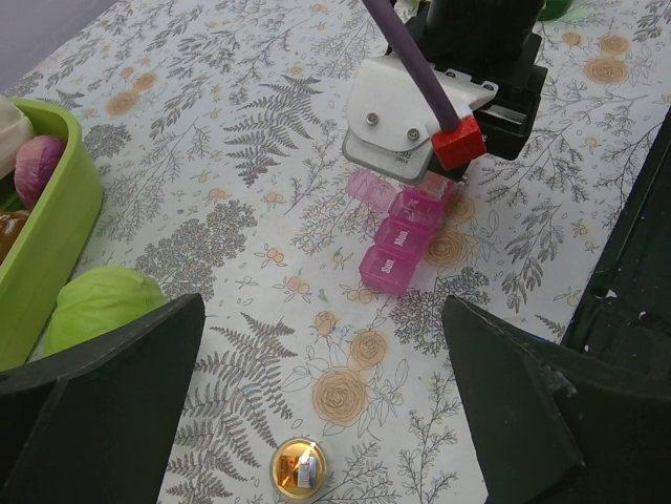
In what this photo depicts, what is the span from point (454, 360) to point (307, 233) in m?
0.242

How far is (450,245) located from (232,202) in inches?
8.08

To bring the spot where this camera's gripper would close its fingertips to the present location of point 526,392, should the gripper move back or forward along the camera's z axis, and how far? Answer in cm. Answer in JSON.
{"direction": "back", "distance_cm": 6.2}

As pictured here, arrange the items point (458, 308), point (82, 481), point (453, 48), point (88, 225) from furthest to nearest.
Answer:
point (88, 225), point (453, 48), point (458, 308), point (82, 481)

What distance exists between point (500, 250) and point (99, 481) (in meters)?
0.316

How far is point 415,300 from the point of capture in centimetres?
32.3

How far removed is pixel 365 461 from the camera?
27.6 cm

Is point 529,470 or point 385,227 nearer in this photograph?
point 529,470

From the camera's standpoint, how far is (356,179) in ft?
1.259

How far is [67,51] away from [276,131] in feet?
1.188

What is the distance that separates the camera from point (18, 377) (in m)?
0.074

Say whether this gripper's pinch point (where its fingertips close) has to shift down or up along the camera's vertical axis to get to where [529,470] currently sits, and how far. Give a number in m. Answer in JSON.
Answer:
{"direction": "down", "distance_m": 0.028}

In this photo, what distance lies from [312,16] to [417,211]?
332 mm

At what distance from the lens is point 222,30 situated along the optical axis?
527 millimetres

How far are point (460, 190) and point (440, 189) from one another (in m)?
0.039

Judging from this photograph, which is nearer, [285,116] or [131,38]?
[285,116]

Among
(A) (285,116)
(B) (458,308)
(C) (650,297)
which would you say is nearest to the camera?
(B) (458,308)

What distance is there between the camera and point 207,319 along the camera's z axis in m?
0.342

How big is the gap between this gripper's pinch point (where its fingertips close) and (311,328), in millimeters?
181

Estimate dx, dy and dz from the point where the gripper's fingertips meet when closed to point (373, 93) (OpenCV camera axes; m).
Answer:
(0.022, -0.090, 0.035)

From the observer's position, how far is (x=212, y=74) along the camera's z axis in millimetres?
489

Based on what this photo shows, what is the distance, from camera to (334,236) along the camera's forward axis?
0.361 metres

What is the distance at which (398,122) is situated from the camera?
182 millimetres

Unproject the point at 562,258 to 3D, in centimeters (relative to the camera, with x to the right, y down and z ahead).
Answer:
(18.5, 0.2, 32.1)

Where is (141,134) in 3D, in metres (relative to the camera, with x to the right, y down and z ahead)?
(-0.209, -0.135, 0.458)

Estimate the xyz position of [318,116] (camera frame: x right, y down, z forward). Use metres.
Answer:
(-0.009, -0.147, 0.431)

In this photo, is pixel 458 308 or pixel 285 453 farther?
pixel 285 453
